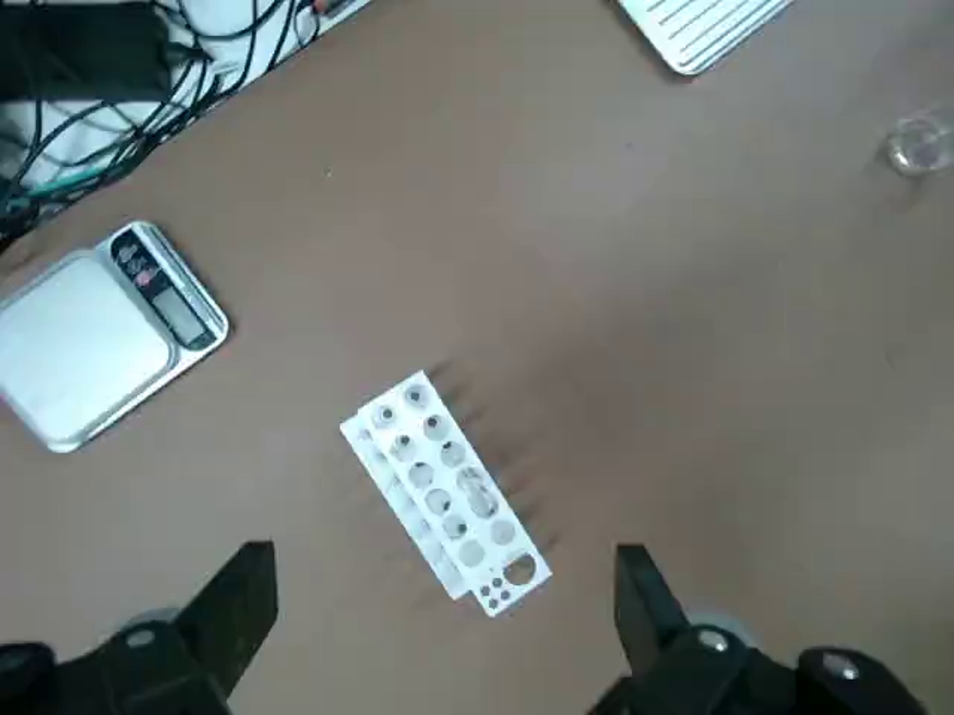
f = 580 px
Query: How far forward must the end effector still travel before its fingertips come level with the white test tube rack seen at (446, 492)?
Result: approx. 0.351 metres
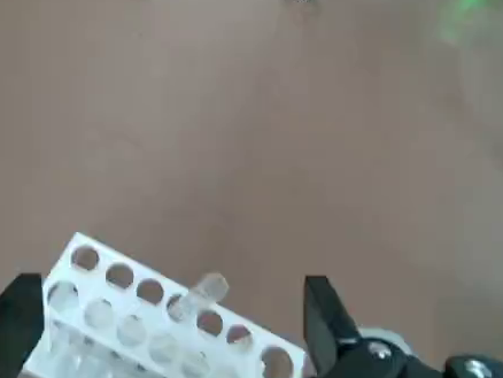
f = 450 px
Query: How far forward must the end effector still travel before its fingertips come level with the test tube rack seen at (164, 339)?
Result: approx. 0.181 metres
